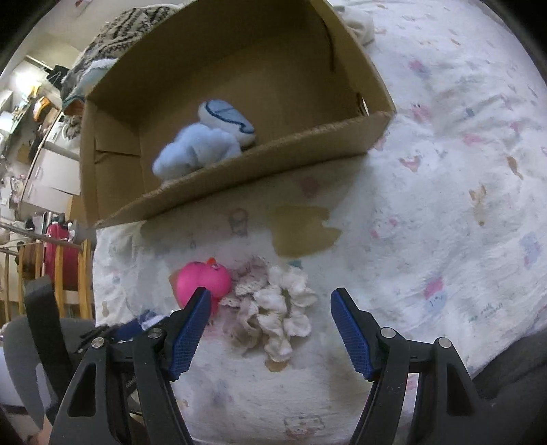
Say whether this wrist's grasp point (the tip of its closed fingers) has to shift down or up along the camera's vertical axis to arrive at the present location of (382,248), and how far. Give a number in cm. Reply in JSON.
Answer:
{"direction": "up", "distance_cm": 2.9}

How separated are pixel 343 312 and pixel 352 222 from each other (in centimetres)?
7.1

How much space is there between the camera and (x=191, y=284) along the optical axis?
158mm

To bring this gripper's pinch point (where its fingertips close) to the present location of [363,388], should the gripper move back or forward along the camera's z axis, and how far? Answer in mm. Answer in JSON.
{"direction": "back", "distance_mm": 29}

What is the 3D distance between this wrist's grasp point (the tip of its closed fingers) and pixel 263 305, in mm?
14

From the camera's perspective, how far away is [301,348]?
0.440ft

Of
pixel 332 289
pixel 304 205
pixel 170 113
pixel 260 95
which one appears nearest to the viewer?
pixel 332 289

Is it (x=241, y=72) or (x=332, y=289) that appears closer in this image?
(x=332, y=289)

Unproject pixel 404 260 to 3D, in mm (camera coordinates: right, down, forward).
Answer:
(89, 15, 121)

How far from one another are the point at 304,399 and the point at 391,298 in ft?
0.30

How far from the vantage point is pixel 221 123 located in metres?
0.16

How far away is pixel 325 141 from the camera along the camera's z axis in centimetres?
10.7

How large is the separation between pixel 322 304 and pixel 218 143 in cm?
14.4

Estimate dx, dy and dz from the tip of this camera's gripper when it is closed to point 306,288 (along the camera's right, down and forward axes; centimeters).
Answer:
(2.2, -0.2, 0.9)

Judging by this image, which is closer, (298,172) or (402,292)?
(402,292)

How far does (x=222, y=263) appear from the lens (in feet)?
0.62

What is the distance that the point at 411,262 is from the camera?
0.387ft

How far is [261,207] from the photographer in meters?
0.18

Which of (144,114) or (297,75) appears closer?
(297,75)

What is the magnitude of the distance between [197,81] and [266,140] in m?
0.14

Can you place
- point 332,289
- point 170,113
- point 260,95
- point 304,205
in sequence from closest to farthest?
point 332,289 → point 304,205 → point 260,95 → point 170,113

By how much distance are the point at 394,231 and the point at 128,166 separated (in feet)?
1.02

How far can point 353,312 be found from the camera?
0.291 ft

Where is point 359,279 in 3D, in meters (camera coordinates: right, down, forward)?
(0.060, 0.029, 0.133)

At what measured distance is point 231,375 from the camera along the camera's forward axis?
5.79 inches

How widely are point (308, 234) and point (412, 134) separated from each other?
0.474 ft

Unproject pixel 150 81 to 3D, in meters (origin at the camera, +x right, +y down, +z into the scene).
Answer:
(-0.158, -0.203, 0.184)
